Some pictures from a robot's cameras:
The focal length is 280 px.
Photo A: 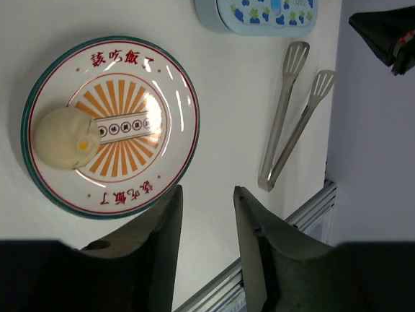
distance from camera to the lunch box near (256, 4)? 33.8 centimetres
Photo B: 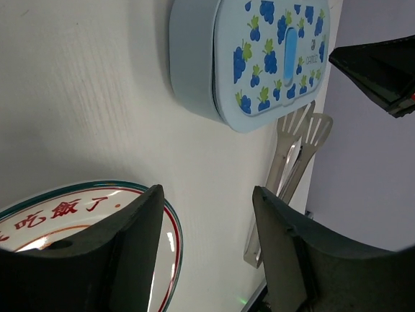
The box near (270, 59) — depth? 20.5 centimetres
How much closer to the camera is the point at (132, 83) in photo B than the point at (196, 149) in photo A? 23.4 centimetres
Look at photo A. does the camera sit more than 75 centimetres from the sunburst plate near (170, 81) No
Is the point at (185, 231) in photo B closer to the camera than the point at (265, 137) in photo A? Yes
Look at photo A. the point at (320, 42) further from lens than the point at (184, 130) Yes
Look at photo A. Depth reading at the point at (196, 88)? 38.0 centimetres
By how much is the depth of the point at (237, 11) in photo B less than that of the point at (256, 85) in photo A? 29.9 centimetres
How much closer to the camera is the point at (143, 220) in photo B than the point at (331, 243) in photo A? 80.8 centimetres
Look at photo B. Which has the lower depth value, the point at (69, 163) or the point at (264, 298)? The point at (69, 163)
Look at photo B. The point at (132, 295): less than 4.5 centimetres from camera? No
